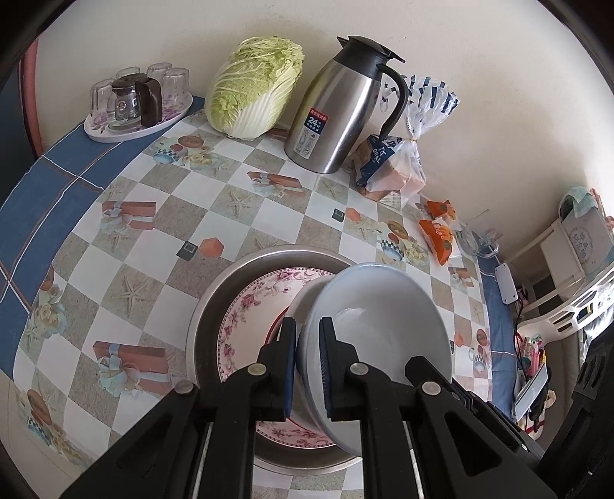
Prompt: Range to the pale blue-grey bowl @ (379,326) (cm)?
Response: Around 14.8cm.

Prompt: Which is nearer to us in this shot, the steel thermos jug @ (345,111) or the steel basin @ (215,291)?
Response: The steel basin.

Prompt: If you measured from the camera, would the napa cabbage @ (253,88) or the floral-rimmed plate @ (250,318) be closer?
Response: The floral-rimmed plate.

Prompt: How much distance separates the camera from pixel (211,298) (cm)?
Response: Around 19.5cm.

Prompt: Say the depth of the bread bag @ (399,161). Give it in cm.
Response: Around 36.6cm.

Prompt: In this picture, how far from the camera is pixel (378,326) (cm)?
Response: Around 14.8cm.

